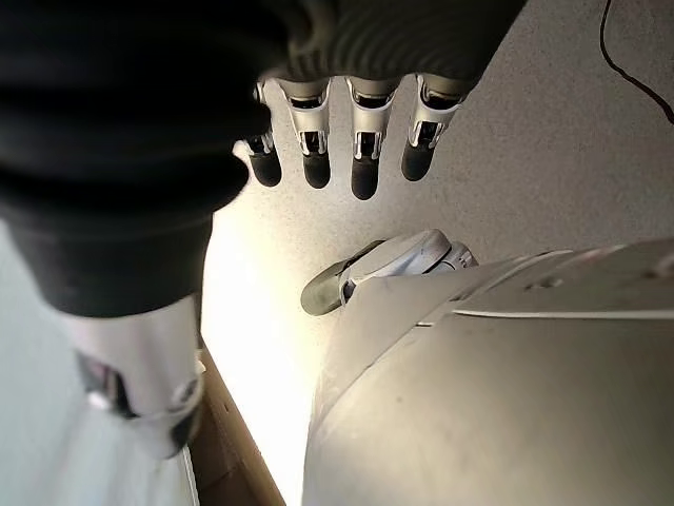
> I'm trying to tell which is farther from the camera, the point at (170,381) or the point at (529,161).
The point at (529,161)
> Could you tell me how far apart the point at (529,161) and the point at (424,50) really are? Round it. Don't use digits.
Sixty-five centimetres
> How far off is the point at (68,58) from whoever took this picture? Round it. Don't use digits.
Four centimetres
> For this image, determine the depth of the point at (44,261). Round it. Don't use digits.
Six centimetres
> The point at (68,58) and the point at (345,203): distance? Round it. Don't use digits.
Fifty-eight centimetres
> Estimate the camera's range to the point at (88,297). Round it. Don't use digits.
Seven centimetres
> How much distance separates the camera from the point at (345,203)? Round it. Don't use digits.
Sixty-one centimetres
